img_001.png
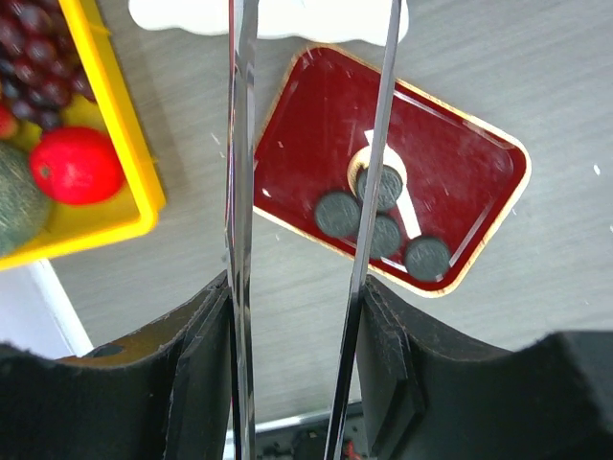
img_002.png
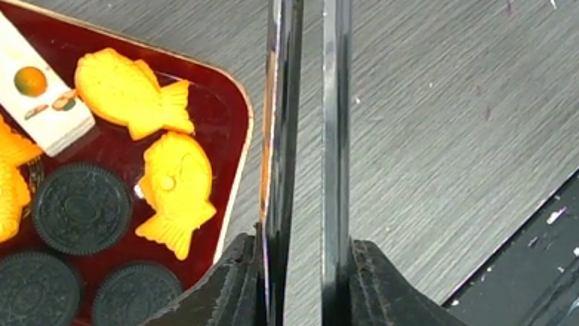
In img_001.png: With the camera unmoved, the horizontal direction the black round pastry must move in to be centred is left.
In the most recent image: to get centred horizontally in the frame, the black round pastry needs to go right.
